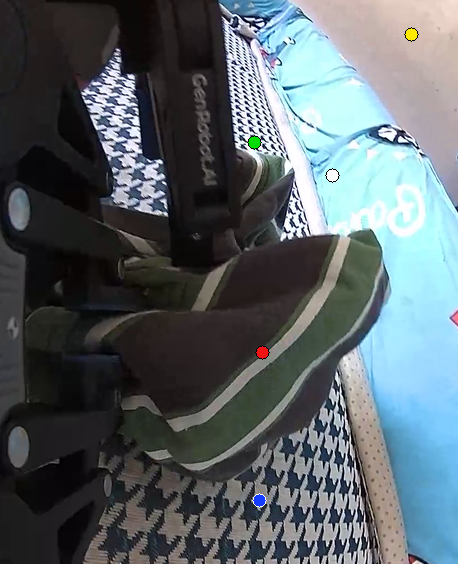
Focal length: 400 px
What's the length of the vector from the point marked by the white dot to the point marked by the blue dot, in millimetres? ~483 mm
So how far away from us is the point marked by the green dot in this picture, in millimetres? ~543 mm
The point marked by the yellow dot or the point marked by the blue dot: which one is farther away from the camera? The point marked by the yellow dot
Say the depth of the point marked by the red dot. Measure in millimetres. ~108 mm
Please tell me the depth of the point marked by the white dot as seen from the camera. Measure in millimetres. ~580 mm
